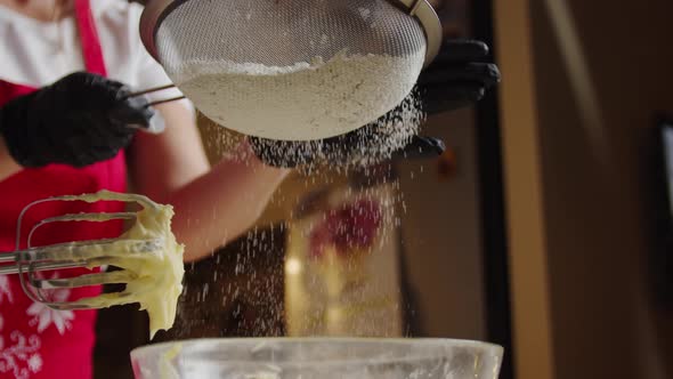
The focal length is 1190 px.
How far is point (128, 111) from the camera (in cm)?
89.2
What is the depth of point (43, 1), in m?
1.153
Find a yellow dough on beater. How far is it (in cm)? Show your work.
Position in the image: (143, 266)
Edge pixels: (128, 194), (157, 330)
Size in pixels = sqrt((157 - 128)^2 + (330 - 194)^2) = 139 px
Physical size: about 9.3 cm
Depth = focal length * physical size / size in pixels = 1190 * 9.3 / 139 = 79.6 cm
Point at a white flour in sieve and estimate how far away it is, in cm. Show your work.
Position in the image: (300, 93)
Edge pixels: (188, 97), (412, 86)
Size in pixels = sqrt((412 - 188)^2 + (97 - 86)^2) = 224 px
Physical size: about 15.7 cm
Depth = focal length * physical size / size in pixels = 1190 * 15.7 / 224 = 83.4 cm
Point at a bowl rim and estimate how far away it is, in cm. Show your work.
Position in the image: (301, 340)
Edge pixels: (130, 354), (500, 347)
Size in pixels = sqrt((500 - 130)^2 + (354 - 347)^2) = 370 px
Physical size: about 25.6 cm
Depth = focal length * physical size / size in pixels = 1190 * 25.6 / 370 = 82.3 cm
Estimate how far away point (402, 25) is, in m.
0.839
